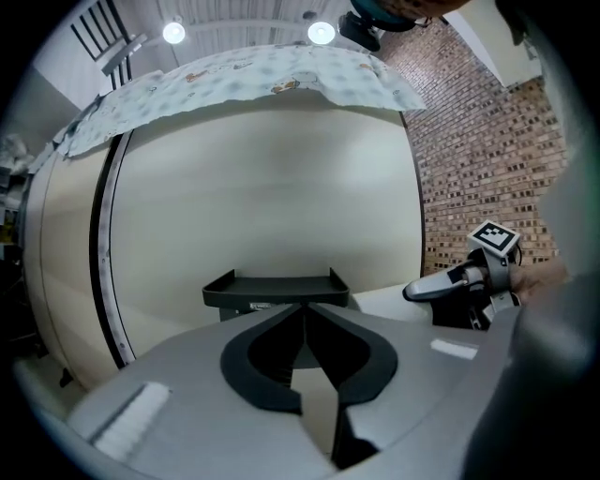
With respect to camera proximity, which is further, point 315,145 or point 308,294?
point 315,145

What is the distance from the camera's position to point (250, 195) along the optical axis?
0.816ft

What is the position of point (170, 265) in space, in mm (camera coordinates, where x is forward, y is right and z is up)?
(241, -286, -61)

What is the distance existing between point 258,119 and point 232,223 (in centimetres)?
23.9

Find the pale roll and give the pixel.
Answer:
(388, 303)

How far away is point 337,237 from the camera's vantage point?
0.25 metres

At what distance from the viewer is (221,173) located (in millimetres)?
248

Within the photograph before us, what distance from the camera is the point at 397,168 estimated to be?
263 mm

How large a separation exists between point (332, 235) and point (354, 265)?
72 mm

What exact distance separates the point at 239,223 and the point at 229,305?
0.15 metres

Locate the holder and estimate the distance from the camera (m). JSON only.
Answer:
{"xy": [277, 289], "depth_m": 0.187}

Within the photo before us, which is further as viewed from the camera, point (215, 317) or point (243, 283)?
point (215, 317)

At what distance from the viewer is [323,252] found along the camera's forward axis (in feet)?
0.82

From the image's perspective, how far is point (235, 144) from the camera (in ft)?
0.82

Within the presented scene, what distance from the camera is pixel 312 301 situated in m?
0.15

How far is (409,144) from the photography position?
0.27 metres

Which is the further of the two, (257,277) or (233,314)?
(257,277)

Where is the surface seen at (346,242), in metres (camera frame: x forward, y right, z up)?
(0.254, 0.083, -0.008)
